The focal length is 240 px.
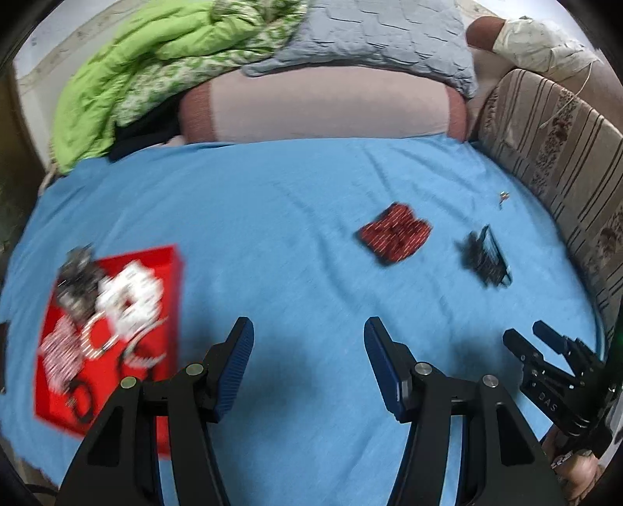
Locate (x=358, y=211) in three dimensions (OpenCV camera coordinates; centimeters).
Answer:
(7.1, -7.2, 34.4)

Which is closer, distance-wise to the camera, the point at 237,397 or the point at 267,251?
the point at 237,397

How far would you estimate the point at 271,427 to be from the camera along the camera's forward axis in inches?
6.80

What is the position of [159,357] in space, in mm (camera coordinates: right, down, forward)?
(-155, 100, 197)

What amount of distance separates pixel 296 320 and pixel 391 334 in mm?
101

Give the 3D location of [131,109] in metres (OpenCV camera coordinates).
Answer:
(-0.453, -0.382, 0.387)

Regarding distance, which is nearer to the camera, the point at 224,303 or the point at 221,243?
the point at 224,303

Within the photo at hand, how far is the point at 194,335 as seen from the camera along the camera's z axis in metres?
0.224

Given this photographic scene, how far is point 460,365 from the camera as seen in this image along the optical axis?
8.14 inches

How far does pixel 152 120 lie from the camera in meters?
0.442

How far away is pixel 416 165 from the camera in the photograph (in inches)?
17.20

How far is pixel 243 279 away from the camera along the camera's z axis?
0.270 m

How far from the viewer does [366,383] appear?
0.663 ft

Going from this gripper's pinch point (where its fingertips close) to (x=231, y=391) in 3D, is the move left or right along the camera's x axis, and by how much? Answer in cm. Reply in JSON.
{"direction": "left", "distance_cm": 2.9}

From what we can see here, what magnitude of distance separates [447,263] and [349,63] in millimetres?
511

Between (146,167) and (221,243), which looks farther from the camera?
(146,167)

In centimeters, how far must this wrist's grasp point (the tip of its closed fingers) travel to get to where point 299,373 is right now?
10.6

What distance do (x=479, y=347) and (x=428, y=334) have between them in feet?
0.248

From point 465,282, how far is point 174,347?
35.9 cm

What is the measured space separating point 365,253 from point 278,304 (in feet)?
0.416

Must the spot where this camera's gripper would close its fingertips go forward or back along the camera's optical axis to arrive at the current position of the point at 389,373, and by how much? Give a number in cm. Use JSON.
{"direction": "back", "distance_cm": 5.4}

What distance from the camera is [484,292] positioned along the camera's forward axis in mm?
264

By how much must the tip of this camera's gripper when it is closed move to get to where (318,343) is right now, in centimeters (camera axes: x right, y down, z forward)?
(0.9, 4.8, 9.8)

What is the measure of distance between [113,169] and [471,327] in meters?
0.756

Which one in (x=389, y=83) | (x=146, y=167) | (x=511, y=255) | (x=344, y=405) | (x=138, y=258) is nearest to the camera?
(x=344, y=405)

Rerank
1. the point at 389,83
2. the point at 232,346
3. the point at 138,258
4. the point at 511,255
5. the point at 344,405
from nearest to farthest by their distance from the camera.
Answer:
1. the point at 232,346
2. the point at 344,405
3. the point at 138,258
4. the point at 511,255
5. the point at 389,83

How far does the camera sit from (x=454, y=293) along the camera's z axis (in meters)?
0.264
